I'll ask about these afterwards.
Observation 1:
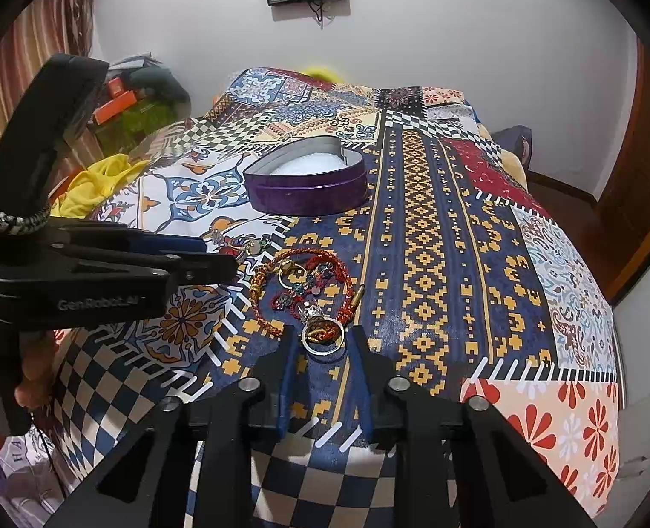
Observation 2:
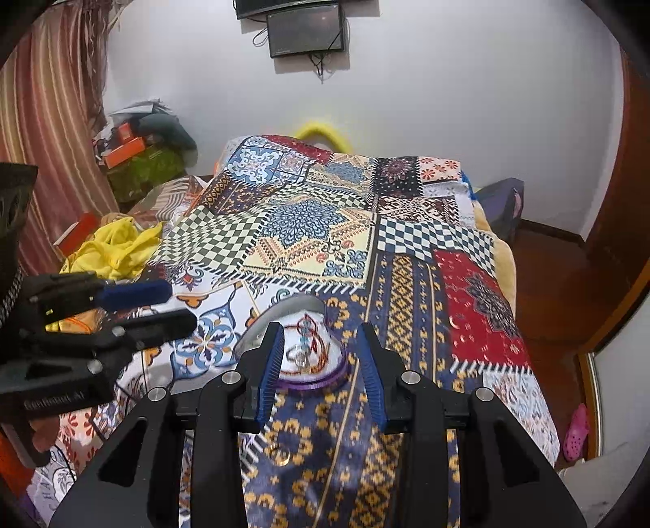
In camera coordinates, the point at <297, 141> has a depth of 0.74 meters.
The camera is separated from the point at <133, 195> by 1.34 meters.
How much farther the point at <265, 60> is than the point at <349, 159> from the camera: 0.28 meters.
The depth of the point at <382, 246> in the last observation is 0.34 meters.
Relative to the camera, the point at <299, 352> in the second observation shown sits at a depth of 0.21 meters.
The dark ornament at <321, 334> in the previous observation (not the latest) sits 0.13 meters from the camera.
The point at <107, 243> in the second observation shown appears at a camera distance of 0.53 meters.
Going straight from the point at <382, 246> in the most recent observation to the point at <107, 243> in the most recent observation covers 0.72 meters.
